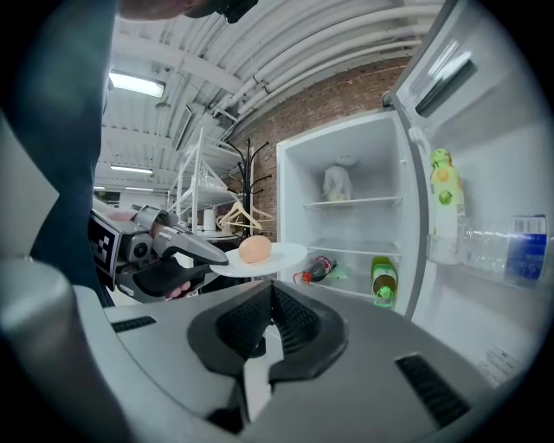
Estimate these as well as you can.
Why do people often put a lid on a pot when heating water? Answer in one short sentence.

A lid keeps the heat in, so the water boils faster.

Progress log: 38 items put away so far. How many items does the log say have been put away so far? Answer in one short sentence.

The log says 38 items have been put away so far.

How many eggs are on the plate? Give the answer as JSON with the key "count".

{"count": 1}

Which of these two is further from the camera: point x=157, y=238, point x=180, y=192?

Point x=180, y=192 sits farther back.

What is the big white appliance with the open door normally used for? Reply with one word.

Cooling

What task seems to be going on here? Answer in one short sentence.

An egg on a plate is being moved at an open fridge.

